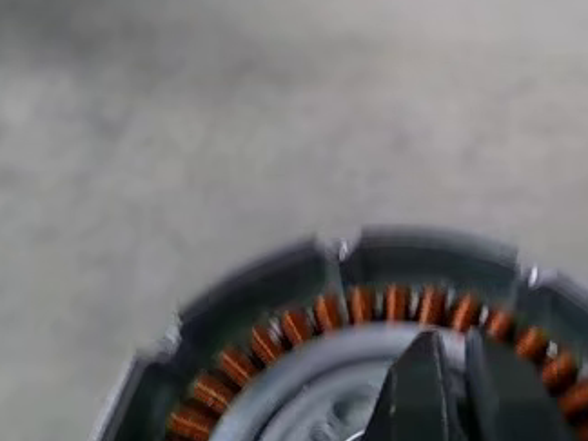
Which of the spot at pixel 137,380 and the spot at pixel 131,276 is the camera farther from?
The spot at pixel 131,276 is further away.

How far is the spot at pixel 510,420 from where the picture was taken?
2.8 inches from the camera.

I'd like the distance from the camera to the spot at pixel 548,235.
Close to 5.6 inches.

